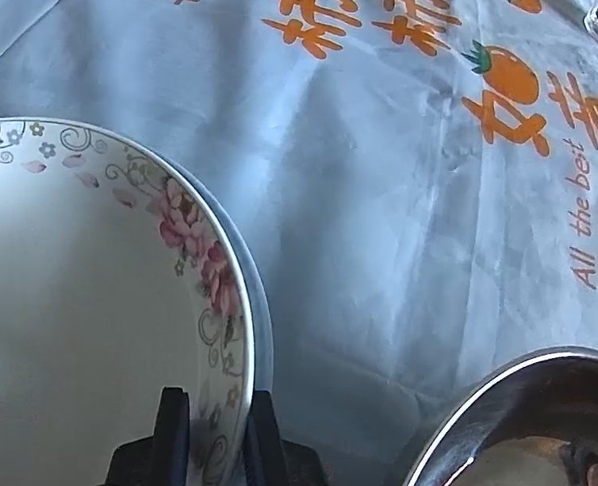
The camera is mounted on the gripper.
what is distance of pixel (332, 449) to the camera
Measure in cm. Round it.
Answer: 16 centimetres.
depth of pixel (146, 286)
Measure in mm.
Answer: 149 millimetres.
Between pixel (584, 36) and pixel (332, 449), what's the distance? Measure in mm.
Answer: 412 millimetres.
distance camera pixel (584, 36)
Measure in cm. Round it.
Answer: 36 centimetres.
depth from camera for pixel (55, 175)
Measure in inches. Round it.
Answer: 6 inches.
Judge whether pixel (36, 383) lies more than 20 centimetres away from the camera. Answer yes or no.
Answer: No.
